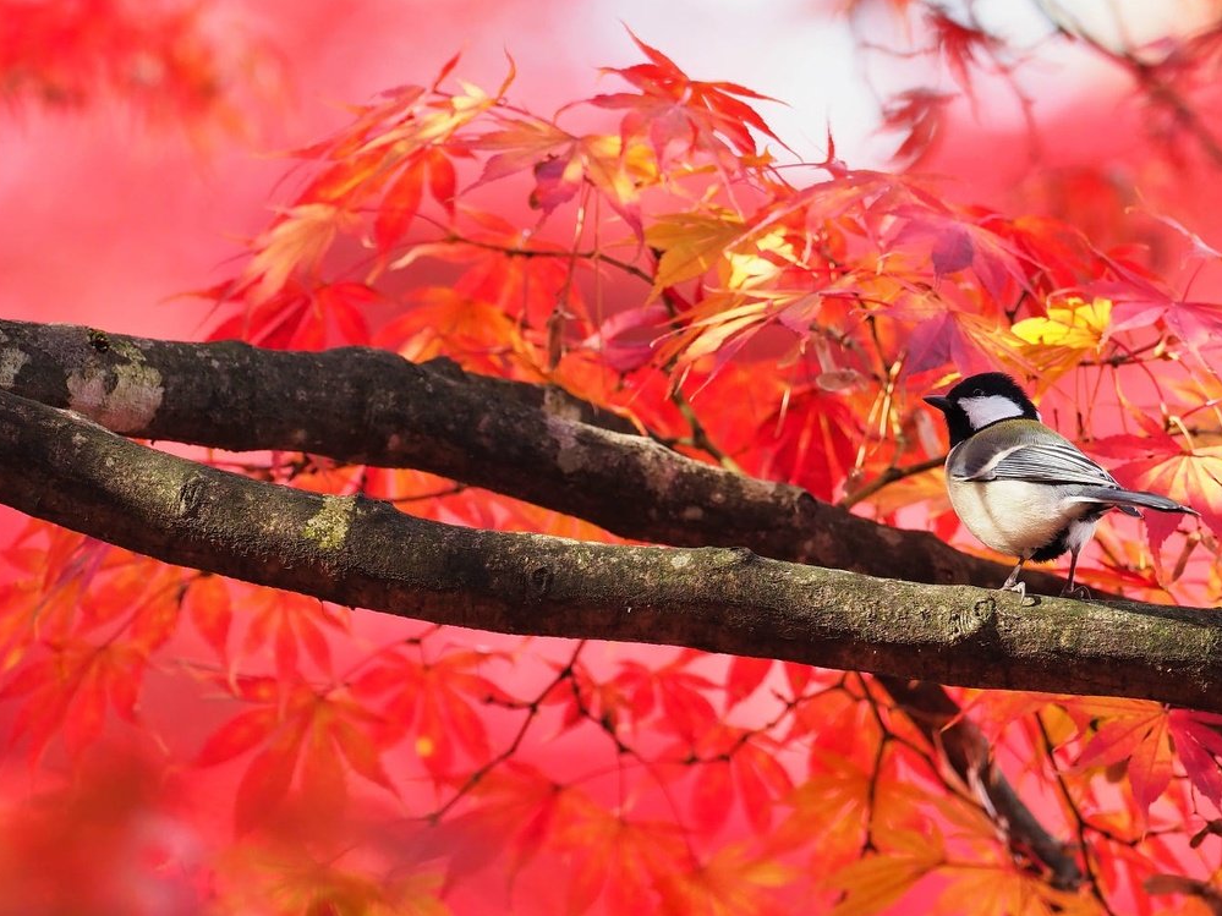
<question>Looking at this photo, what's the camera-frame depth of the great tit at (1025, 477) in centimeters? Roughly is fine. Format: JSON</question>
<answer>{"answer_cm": 93}</answer>
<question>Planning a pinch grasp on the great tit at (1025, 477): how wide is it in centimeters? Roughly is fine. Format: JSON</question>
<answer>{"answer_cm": 5}</answer>
